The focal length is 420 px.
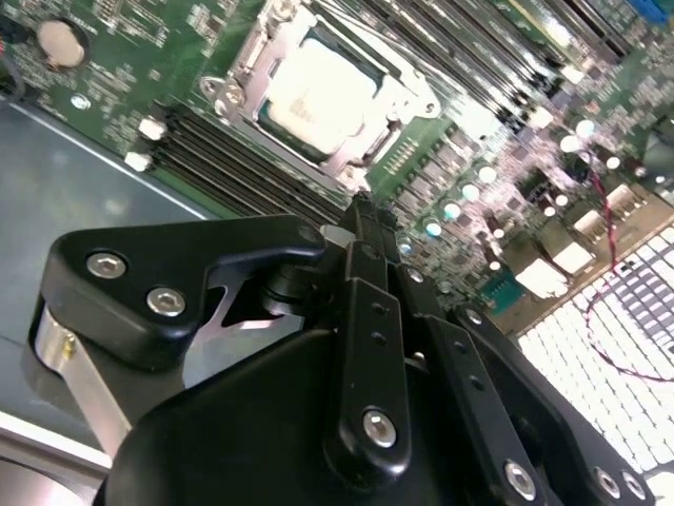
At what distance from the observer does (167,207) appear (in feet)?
0.754

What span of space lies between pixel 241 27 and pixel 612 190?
0.653 feet

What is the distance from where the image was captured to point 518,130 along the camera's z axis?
0.194m

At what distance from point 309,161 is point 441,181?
2.83 inches

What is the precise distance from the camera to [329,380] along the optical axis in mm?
75

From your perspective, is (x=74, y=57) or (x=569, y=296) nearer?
(x=74, y=57)

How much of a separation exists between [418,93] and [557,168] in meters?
0.085

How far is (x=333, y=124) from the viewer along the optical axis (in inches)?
8.09

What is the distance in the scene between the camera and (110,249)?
0.252 ft

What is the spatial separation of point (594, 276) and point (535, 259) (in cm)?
3.0

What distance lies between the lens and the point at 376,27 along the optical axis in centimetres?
18.7

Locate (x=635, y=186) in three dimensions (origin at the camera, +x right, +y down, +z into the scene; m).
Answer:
(0.155, -0.034, 0.214)

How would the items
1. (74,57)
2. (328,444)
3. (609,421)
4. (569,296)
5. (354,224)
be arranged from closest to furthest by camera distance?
(328,444), (354,224), (609,421), (74,57), (569,296)

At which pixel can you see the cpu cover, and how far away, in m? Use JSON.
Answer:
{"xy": [243, 64], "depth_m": 0.194}

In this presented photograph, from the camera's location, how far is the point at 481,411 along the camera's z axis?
0.245 ft

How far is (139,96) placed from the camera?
21.1 cm

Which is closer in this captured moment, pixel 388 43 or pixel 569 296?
pixel 388 43

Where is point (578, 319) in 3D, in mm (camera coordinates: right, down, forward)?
(123, 35, 209)
